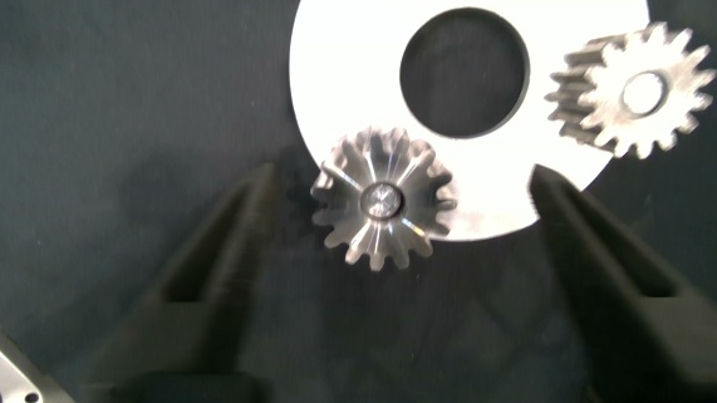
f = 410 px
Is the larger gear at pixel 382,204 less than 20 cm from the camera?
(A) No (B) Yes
B
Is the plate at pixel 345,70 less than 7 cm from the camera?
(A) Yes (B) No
B
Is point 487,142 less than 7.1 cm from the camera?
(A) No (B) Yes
A
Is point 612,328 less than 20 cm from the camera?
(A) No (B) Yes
B
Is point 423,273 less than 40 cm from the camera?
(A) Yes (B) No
A
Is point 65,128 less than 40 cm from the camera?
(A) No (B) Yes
B
